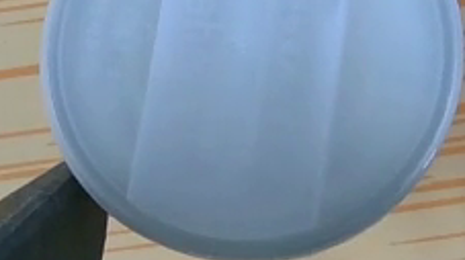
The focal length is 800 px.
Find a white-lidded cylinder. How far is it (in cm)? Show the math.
Location: (252, 64)
Edge pixels: (44, 56), (461, 56)
Apparent span = 461 - 44 = 417 px
True span ≈ 6.5 cm
Distance = focal length × true span / apparent span = 800 × 6.5 / 417 = 12.5 cm
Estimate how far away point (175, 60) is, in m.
0.12
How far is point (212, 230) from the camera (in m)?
0.12
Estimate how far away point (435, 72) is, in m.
0.12
